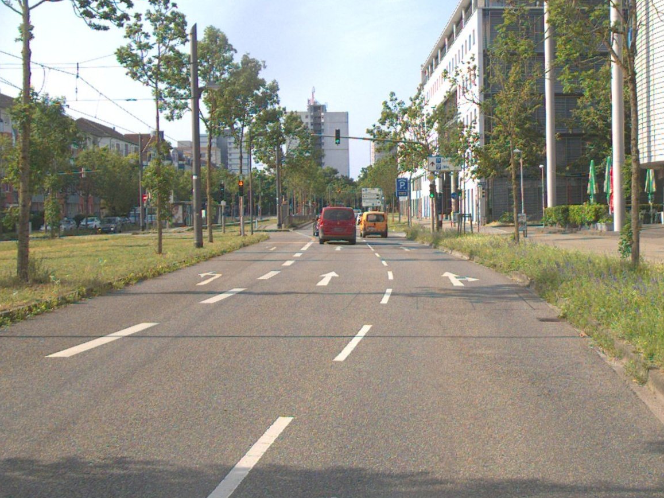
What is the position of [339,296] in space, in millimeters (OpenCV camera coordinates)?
(142, 787, 16314)

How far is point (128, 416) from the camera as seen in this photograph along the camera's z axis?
698 centimetres

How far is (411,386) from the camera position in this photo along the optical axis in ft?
25.9

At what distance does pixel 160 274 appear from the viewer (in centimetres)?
2207

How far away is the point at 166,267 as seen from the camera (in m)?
24.2

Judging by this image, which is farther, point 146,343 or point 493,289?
point 493,289

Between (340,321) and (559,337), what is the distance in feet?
10.1

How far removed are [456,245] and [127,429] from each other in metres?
30.0

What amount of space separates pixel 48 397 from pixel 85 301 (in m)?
7.96

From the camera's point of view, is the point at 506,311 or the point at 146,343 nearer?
the point at 146,343

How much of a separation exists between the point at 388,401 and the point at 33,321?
7.04 meters

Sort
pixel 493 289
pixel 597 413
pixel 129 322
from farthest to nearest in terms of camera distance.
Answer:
1. pixel 493 289
2. pixel 129 322
3. pixel 597 413

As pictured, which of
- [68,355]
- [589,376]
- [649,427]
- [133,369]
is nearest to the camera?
[649,427]

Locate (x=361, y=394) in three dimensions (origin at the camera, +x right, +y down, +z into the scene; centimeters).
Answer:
(25, 115, 774)

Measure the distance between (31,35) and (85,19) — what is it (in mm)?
1071

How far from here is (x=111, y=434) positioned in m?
6.48

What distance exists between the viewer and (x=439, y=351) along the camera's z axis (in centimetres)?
975

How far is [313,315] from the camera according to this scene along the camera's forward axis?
43.9 feet

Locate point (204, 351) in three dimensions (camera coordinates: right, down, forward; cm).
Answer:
(-133, 103, 1002)

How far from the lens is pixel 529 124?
7699cm

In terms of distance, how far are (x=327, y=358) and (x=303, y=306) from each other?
5.13 m

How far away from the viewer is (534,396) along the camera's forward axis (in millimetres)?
7415

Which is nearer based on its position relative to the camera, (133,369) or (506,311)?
(133,369)
